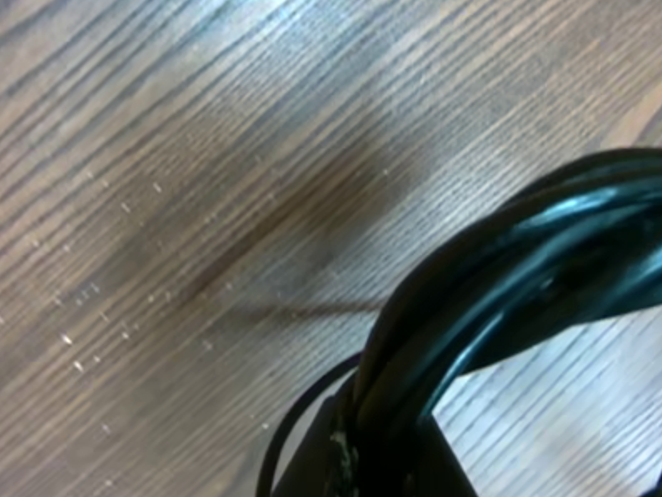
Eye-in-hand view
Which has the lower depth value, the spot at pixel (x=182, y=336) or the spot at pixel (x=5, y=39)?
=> The spot at pixel (x=5, y=39).
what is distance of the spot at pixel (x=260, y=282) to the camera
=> Around 0.207 m.
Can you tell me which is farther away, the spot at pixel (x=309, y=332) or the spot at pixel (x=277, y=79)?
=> The spot at pixel (x=309, y=332).
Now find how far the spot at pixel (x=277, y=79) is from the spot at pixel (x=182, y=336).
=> Around 0.100 m.
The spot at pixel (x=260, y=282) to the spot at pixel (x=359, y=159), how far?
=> Around 0.059 m.
